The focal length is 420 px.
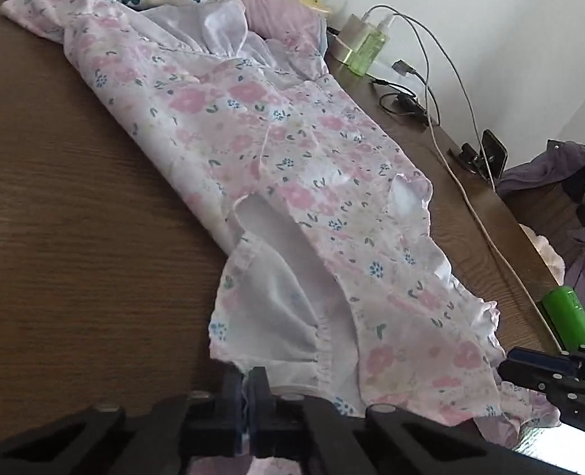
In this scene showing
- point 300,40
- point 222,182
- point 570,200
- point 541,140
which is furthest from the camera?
point 541,140

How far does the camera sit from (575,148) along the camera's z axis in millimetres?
865

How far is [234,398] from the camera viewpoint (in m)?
0.107

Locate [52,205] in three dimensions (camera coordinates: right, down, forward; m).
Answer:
(-0.117, -0.018, 0.183)

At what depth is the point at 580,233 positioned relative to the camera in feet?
2.674

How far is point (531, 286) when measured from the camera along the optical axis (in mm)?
453

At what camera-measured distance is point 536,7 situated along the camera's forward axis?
0.818m

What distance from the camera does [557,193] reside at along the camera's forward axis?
0.911m

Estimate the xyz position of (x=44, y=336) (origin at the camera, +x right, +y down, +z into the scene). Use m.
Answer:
(-0.095, 0.037, 0.138)

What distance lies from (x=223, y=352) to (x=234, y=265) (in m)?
0.045

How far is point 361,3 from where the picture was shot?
739 millimetres

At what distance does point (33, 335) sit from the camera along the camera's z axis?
0.136 metres

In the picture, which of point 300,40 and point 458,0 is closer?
point 300,40

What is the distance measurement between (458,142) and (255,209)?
41.29 inches

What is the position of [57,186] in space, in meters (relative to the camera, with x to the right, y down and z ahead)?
(-0.120, -0.029, 0.192)

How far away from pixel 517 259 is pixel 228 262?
0.431 metres

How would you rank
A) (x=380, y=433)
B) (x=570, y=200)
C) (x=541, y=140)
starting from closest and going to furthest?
(x=380, y=433), (x=570, y=200), (x=541, y=140)

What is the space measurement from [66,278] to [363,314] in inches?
5.24

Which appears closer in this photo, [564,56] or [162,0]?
[162,0]

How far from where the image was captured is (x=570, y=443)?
282 mm

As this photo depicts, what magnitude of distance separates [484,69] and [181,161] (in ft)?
3.239

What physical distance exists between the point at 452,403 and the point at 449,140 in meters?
0.637

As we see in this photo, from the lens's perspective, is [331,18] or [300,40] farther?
[331,18]
